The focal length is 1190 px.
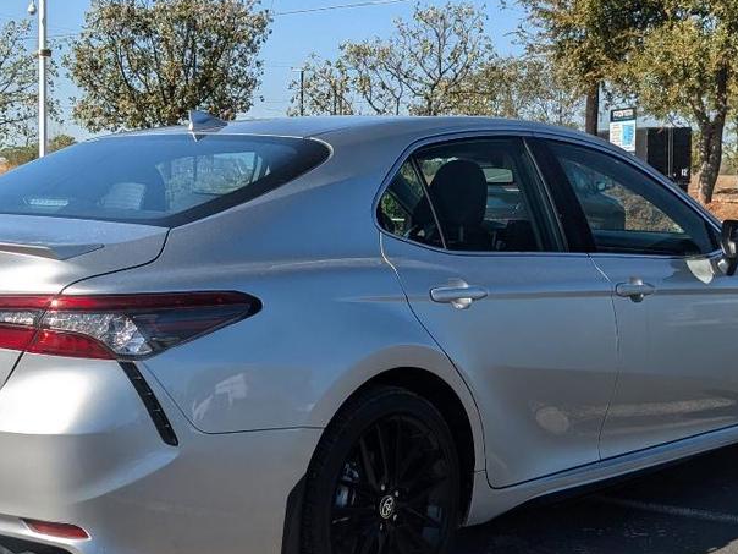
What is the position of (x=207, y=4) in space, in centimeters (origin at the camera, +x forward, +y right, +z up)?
(3241, -441, 741)

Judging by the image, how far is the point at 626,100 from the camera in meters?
32.1

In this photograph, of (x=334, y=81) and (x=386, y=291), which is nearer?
(x=386, y=291)

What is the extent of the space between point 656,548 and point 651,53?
2460 cm

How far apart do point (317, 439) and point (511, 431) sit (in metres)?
0.96

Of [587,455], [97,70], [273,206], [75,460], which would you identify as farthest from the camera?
[97,70]

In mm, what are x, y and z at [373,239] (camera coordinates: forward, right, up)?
(3742, 13, 118)

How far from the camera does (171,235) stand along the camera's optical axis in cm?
328

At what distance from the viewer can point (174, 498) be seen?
10.1ft

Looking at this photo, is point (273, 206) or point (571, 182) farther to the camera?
point (571, 182)

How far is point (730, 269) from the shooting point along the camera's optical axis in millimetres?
5142

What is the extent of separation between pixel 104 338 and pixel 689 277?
2777 millimetres

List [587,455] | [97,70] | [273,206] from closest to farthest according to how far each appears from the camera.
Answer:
[273,206] → [587,455] → [97,70]

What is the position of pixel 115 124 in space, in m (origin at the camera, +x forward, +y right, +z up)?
(32.42, -6.94, 4.18)

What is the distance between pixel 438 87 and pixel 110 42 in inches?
370

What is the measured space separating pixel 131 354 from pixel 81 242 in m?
0.38

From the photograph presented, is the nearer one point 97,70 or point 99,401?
point 99,401

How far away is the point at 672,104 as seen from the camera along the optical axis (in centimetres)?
2903

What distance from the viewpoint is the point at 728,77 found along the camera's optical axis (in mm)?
27736

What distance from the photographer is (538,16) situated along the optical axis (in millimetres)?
31811

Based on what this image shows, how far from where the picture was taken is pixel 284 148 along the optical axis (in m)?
3.90

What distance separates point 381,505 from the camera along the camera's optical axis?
3.66 metres

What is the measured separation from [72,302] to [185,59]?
30.5m
